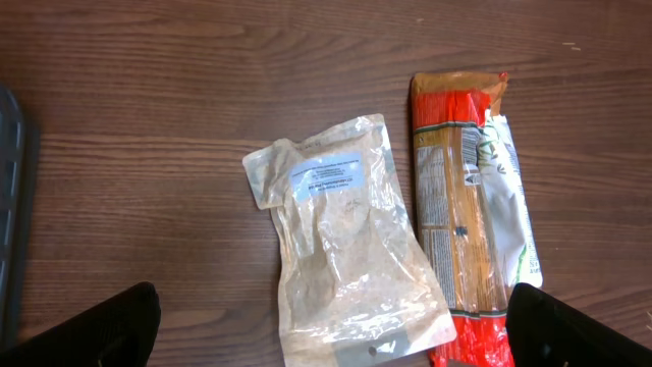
what's the side-to-side gap from the fingers to the black barcode at [470, 132]
Right 13.5 centimeters
I need to know whether the pale blue label is less than 10 centimeters from the hand's fingertips.
No
